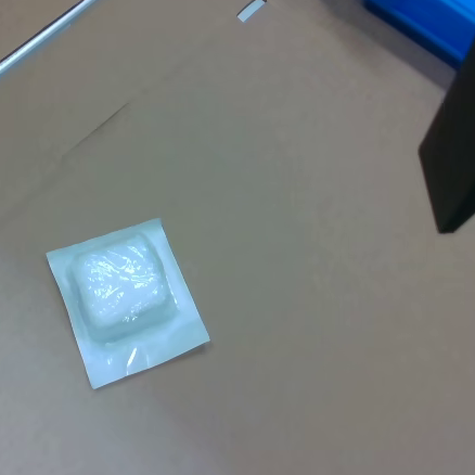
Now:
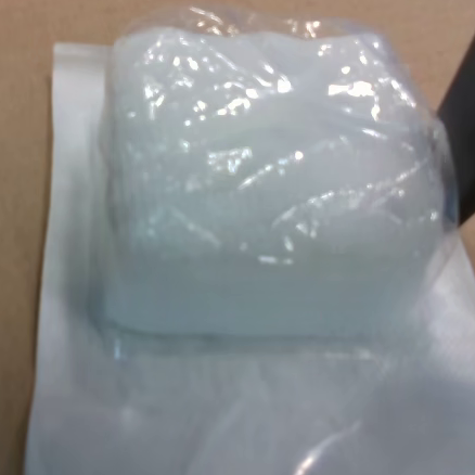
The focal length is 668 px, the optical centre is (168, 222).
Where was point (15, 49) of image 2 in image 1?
[31, 254]
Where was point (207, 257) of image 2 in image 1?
[116, 324]
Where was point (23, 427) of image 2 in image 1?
[85, 372]
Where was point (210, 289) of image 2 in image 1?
[119, 329]
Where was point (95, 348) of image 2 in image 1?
[95, 347]
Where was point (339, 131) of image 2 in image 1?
[138, 281]
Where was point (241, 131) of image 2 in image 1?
[114, 290]
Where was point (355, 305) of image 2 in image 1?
[156, 317]
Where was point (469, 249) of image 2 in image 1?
[189, 277]
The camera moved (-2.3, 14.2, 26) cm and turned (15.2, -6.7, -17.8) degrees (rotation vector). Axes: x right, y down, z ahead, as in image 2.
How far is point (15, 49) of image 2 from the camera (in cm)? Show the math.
In image 1: (31, 254)
Lens distortion: small
Corrected for the turn = (31, 254) rotated by (-15.2, 6.7, 17.8) degrees = (75, 400)
Parallax in y = 400 − 49 = 351 px
Pixels from centre = 400 − 222 = 178 px
Depth = (focal length × move down − pixels from centre × move ahead) ÷ parallax = (668 × 14.2 − 178 × 26) ÷ 351 = (9485.6 − 4628) ÷ 351 = 4857.6 ÷ 351 = 13.8 cm
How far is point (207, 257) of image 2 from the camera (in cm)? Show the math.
In image 1: (116, 324)
Lens distortion: small
Corrected for the turn = (116, 324) rotated by (-15.2, 6.7, 17.8) degrees = (133, 503)
Parallax in y = 503 − 257 = 246 px
Pixels from centre = 503 − 222 = 281 px
Depth = (focal length × move down − pixels from centre × move ahead) ÷ parallax = (668 × 14.2 − 281 × 26) ÷ 246 = (9485.6 − 7306) ÷ 246 = 2179.6 ÷ 246 = 8.9 cm
